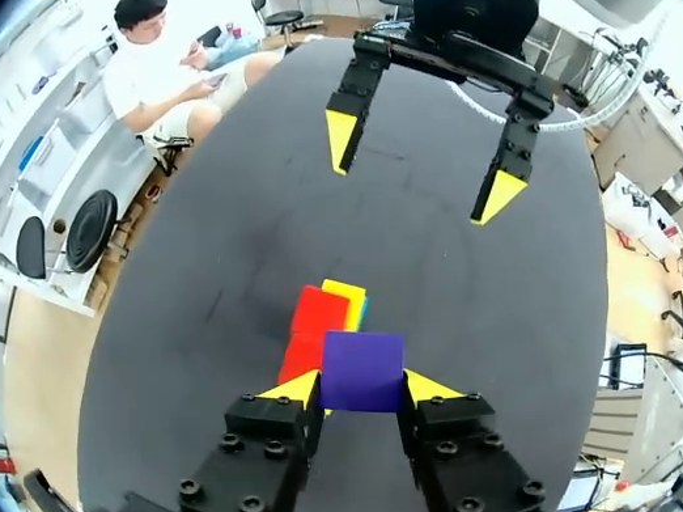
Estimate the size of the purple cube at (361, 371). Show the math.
Real size ≈ 3.0 cm
Endpoints: (322, 370), (402, 373)
Size in pixels = √((402 - 322)² + (373 - 370)²) = 80 px
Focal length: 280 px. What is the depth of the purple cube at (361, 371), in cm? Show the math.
Depth = focal length × real size / size in pixels = 280 × 3.0 / 80 = 10.5 cm
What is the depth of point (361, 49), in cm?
13.8
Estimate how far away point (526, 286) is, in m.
0.29
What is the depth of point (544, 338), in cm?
26.7
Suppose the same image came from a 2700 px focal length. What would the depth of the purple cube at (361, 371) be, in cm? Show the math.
Depth = focal length × real size / size in pixels = 2700 × 3.0 / 80 = 101.2 cm
